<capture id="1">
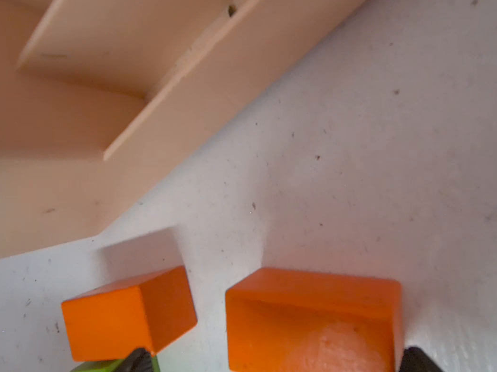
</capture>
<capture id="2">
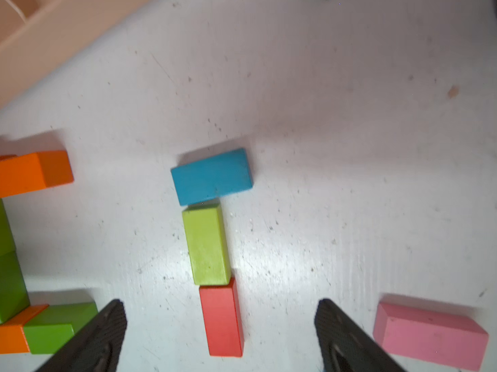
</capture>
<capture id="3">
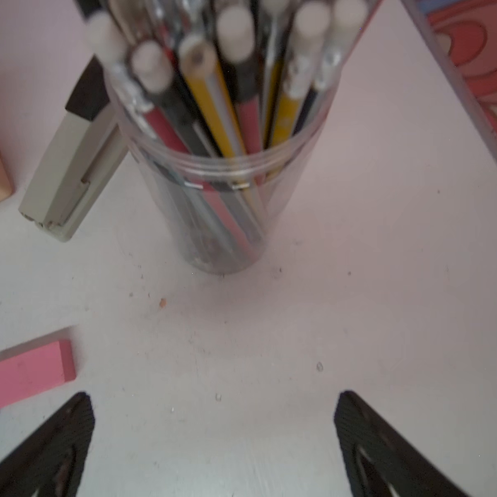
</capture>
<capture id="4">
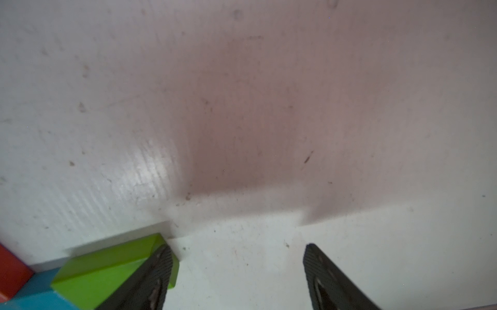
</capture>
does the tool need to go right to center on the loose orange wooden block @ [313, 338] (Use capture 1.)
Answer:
yes
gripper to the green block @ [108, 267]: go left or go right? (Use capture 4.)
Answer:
left
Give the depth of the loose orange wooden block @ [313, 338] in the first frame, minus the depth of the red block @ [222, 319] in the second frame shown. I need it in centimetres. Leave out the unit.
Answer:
-8.5
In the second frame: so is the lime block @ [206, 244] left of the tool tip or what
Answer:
yes
